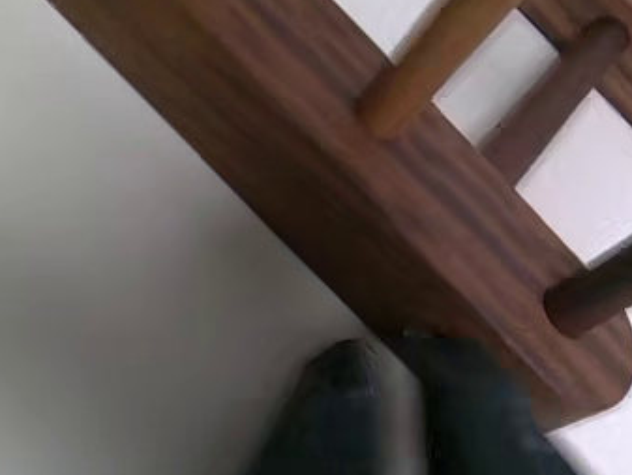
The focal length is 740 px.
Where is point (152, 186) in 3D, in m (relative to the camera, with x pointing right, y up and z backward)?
(-0.024, 0.007, -0.109)

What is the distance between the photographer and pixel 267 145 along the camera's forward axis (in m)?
0.105

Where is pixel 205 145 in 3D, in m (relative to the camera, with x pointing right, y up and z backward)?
(-0.017, 0.014, -0.114)

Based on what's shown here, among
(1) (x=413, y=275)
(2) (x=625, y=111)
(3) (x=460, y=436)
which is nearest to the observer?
(3) (x=460, y=436)

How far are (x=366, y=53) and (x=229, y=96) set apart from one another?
0.069ft

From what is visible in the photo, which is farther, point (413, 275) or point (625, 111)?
point (625, 111)

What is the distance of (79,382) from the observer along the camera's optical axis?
8.9 centimetres

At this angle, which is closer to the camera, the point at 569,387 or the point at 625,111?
the point at 569,387

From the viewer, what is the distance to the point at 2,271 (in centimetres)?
9.2

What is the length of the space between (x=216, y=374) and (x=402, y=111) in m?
0.043

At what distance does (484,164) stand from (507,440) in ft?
0.170

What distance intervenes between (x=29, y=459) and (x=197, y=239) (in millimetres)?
39

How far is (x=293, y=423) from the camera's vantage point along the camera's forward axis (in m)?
0.073

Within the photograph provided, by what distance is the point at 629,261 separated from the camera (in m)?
0.094

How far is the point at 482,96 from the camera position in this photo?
6.32 inches

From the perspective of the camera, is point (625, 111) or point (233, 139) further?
point (625, 111)

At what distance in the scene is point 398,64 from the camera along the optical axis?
0.320 feet

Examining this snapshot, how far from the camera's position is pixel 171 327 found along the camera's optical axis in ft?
0.322

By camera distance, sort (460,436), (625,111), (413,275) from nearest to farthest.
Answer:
(460,436), (413,275), (625,111)

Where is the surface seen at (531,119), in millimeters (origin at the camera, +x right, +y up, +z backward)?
(42, 23, -146)

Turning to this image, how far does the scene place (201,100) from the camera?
11.0 centimetres

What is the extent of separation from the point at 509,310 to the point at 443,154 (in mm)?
24

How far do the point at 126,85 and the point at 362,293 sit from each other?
48mm
